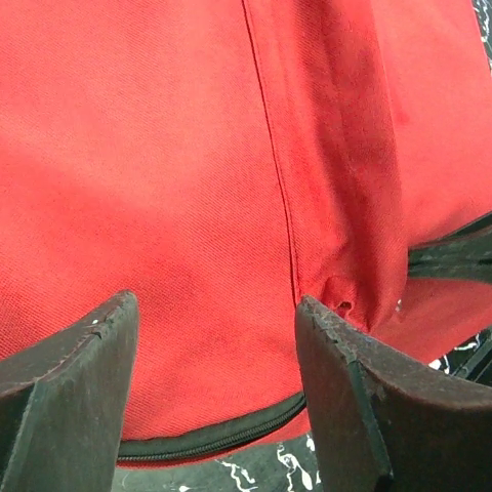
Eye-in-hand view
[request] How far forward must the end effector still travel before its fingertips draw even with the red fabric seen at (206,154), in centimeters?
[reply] 8.0 centimeters.
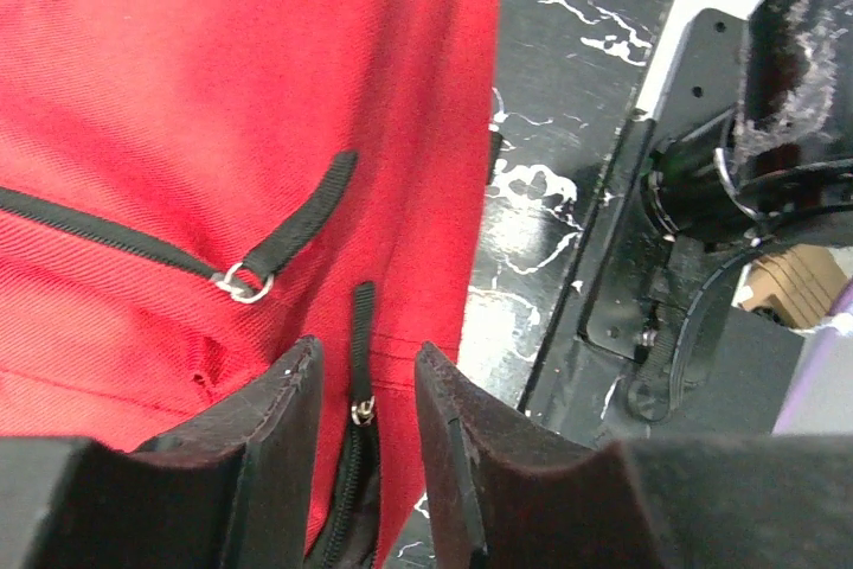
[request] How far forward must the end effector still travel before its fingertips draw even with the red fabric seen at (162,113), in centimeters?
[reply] 5.8 centimeters.
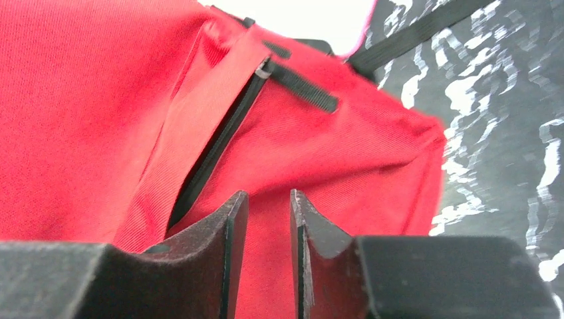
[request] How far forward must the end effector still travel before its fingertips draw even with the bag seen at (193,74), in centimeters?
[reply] 6.8 centimeters.
